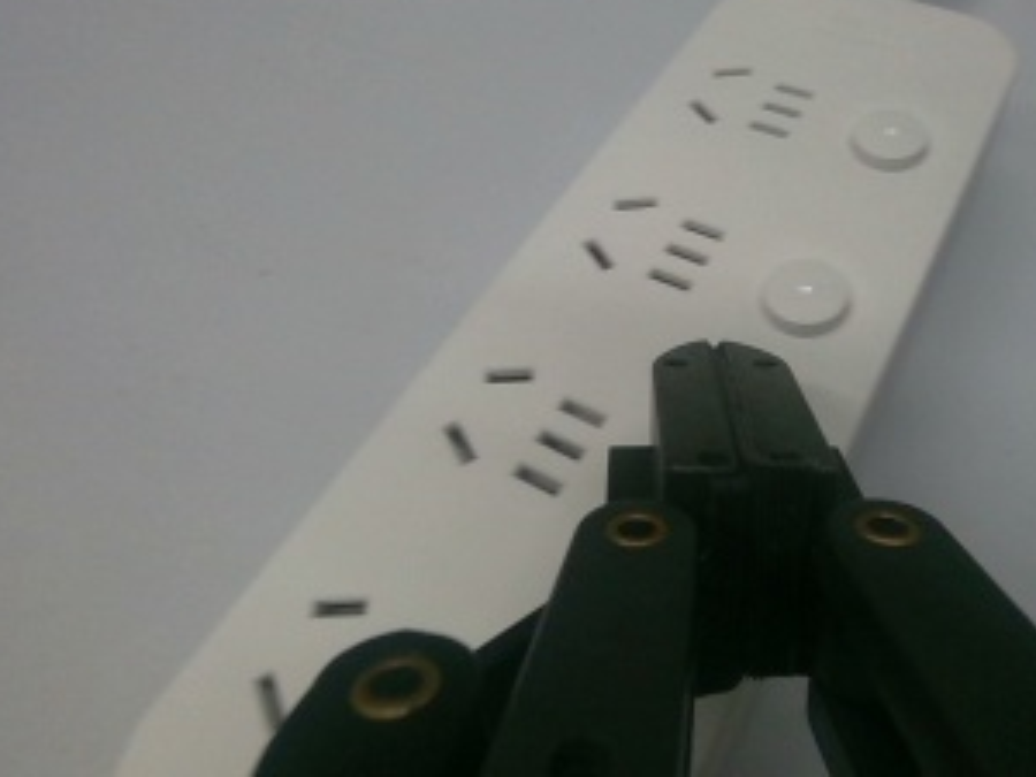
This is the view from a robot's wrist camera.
- To grasp the round button at (806, 288), what opening width is needed in mm? No need to be exact. Leave out the unit.
= 14
